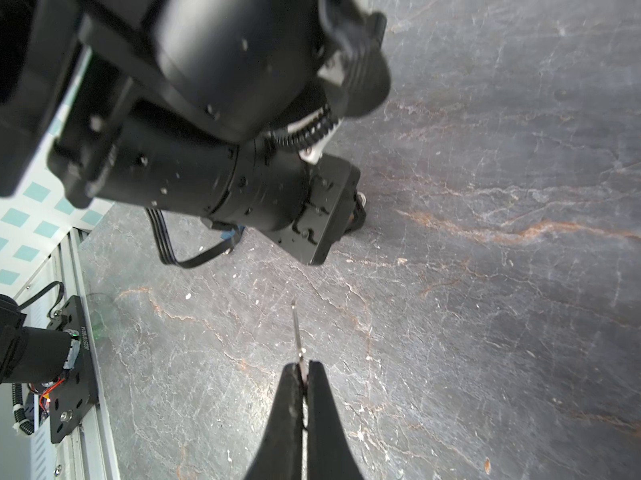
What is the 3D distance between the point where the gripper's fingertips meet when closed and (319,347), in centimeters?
14.6

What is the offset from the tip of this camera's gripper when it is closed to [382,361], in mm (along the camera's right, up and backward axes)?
(54, -40, -117)

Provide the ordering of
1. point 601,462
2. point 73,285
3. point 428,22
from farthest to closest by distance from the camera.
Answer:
point 73,285 > point 428,22 > point 601,462

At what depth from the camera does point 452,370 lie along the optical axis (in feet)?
0.635

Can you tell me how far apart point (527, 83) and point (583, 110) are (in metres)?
0.050

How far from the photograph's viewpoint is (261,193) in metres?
0.148

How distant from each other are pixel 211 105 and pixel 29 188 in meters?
0.656

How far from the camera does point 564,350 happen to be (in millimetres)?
175

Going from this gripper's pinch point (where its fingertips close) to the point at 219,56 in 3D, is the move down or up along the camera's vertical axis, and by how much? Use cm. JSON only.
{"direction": "up", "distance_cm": 9.7}

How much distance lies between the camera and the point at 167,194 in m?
0.113

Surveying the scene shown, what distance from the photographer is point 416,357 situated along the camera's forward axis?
0.673 ft

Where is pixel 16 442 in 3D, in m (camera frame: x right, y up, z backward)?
(-0.419, -0.261, -0.354)

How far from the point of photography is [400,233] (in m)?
0.246

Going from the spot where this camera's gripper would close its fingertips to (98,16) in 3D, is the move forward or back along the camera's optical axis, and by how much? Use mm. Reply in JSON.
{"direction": "back", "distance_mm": 31}

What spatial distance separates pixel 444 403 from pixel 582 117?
0.230 m

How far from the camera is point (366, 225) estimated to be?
262 mm

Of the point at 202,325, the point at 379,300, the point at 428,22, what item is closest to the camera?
the point at 379,300

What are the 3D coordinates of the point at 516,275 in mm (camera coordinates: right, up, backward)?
(137, -23, -199)

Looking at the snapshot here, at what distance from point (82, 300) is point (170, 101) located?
50.8 centimetres

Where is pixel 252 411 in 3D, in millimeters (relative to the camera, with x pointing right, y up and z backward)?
(-60, -141, -239)

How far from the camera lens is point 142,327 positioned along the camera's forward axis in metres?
0.340

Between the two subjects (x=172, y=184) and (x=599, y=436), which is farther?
(x=599, y=436)

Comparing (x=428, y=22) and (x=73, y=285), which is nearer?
(x=428, y=22)

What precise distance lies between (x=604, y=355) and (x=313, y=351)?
185 mm

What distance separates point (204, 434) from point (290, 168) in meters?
0.243

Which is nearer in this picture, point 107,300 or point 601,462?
point 601,462

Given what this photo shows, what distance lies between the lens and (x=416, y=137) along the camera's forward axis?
10.90 inches
